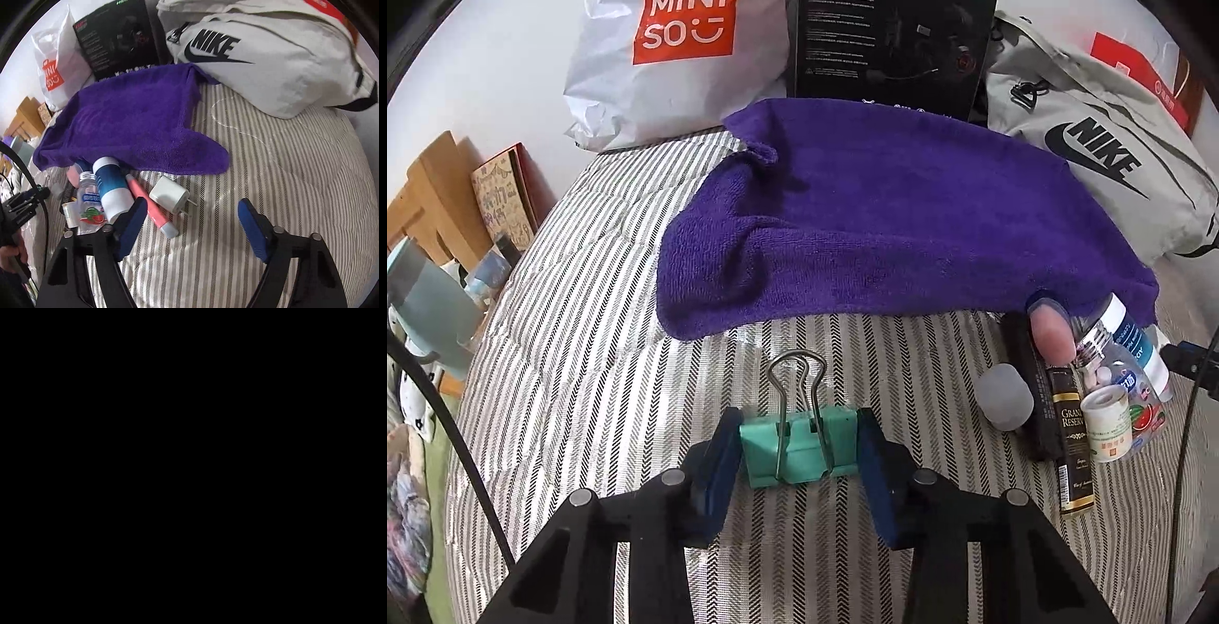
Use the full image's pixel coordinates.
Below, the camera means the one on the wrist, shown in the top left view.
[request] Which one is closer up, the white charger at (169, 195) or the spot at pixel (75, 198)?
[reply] The white charger at (169, 195), it seems.
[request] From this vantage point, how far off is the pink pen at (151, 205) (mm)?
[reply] It's roughly 135 mm from the lens.
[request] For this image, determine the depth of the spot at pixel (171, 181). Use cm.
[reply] Looks like 13.6 cm.
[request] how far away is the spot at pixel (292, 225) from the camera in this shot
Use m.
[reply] Approximately 0.119 m.
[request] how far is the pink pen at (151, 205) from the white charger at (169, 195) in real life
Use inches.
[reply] Around 0.9 in, point to point.
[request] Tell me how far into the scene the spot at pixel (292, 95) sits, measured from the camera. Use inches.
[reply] Around 5.7 in.
